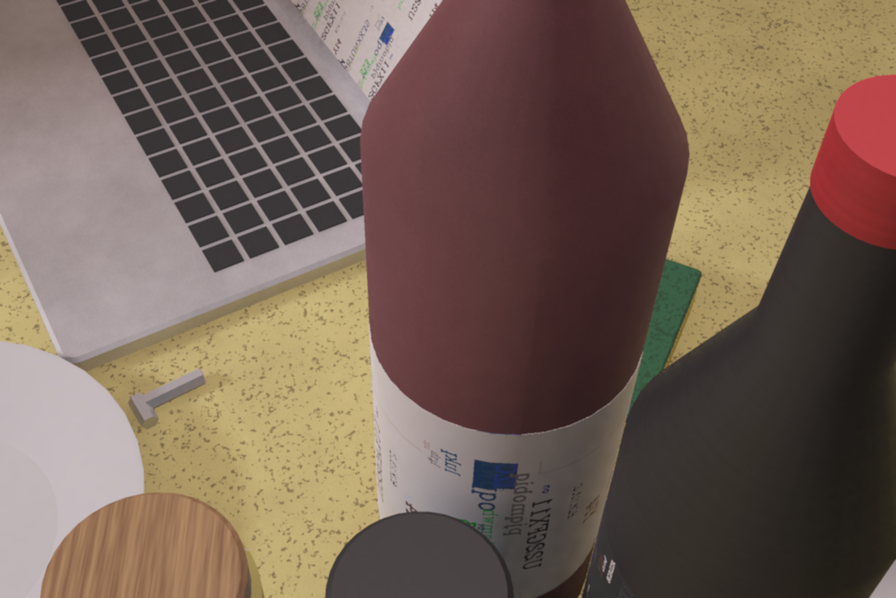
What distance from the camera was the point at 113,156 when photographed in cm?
61.7

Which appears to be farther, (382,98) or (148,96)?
(148,96)

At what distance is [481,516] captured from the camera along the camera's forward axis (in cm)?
37.7

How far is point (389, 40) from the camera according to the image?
2.049ft

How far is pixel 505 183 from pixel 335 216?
0.326 m

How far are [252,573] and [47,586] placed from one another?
0.215ft

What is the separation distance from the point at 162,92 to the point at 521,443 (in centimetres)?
39.2

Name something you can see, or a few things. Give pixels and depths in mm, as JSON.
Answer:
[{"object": "hex key", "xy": [163, 396], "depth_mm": 525}]

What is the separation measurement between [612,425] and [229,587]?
13.2cm

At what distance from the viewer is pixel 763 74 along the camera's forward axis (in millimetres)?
692

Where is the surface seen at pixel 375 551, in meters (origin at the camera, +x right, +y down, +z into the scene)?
(-0.022, 0.077, 0.350)

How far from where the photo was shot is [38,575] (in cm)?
46.9

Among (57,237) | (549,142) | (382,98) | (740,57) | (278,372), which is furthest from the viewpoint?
(740,57)

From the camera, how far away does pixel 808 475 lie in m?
0.258

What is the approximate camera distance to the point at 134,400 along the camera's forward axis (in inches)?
20.53

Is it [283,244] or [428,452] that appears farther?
[283,244]

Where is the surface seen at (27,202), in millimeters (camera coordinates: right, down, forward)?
(-217, -50, 593)

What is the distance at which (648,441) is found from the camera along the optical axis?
28.9cm
